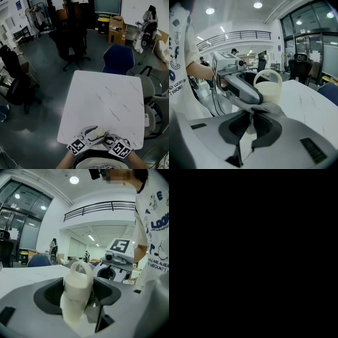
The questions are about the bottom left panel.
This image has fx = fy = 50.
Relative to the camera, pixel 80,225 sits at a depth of 243 centimetres.
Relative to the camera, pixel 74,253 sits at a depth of 499 centimetres.
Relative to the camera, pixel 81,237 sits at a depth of 530 centimetres.
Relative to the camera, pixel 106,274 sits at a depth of 16 centimetres.
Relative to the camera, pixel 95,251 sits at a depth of 611 centimetres.
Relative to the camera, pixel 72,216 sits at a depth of 282 centimetres.
